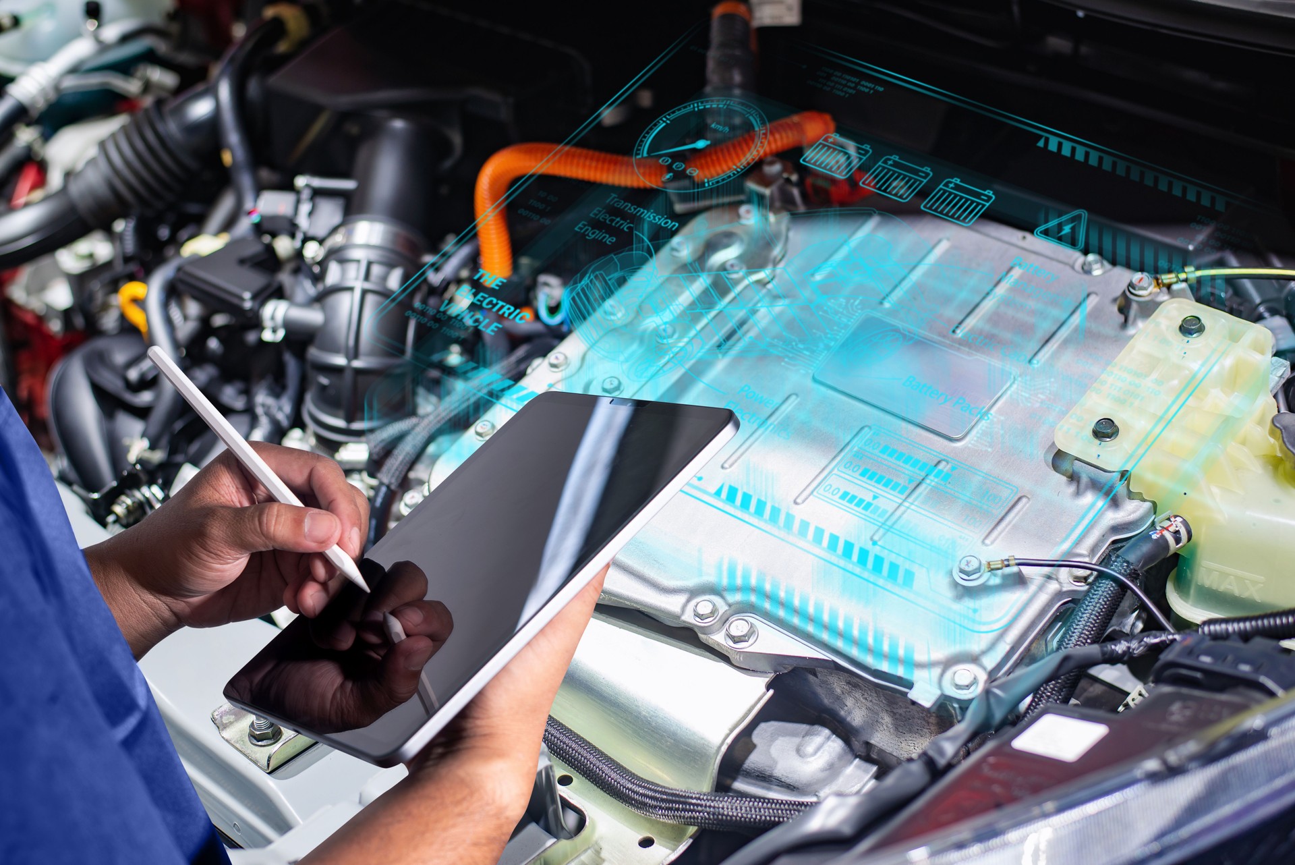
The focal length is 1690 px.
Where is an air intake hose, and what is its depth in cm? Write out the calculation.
Pixel: (372, 285)
Edges: (340, 440), (403, 119)
Size in pixels = √((403 − 340)² + (440 − 119)²) = 327 px
Real size ≈ 23.6 cm
Depth = focal length × real size ÷ size in pixels = 1690 × 23.6 ÷ 327 = 122.0 cm
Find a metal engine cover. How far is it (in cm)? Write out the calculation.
Pixel: (856, 434)
Edges: (571, 336), (1136, 527)
Size in pixels = √((1136 − 571)² + (527 − 336)²) = 596 px
Real size ≈ 35.1 cm
Depth = focal length × real size ÷ size in pixels = 1690 × 35.1 ÷ 596 = 99.5 cm
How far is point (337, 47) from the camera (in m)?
1.388
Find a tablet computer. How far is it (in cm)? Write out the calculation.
Pixel: (478, 570)
Edges: (284, 725), (703, 407)
Size in pixels = √((703 − 284)² + (725 − 407)²) = 526 px
Real size ≈ 28.0 cm
Depth = focal length × real size ÷ size in pixels = 1690 × 28.0 ÷ 526 = 90.0 cm
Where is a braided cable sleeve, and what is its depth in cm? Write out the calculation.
Pixel: (664, 795)
Edges: (544, 743), (795, 816)
Size in pixels = √((795 − 544)² + (816 − 743)²) = 261 px
Real size ≈ 14.0 cm
Depth = focal length × real size ÷ size in pixels = 1690 × 14.0 ÷ 261 = 90.7 cm
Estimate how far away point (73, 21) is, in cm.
163.4
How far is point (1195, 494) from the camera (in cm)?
93.5
